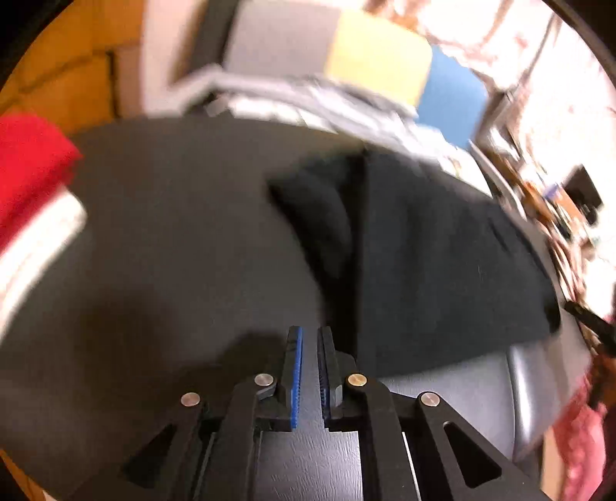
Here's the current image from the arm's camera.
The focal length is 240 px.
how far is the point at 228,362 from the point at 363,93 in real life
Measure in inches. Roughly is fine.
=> 33 inches
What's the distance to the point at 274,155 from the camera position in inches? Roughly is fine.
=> 11 inches
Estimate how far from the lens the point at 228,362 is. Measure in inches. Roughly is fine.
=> 6 inches
